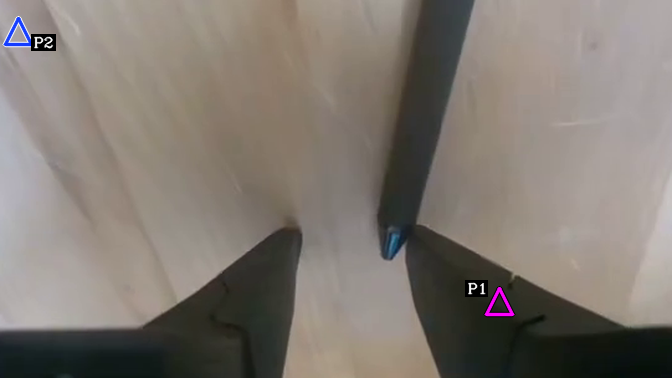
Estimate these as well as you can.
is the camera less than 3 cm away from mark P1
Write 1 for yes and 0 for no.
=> 0
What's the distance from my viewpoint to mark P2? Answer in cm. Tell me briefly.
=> 6.6 cm, roughly.
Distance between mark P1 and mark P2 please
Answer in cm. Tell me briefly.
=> Roughly 9.3 cm.
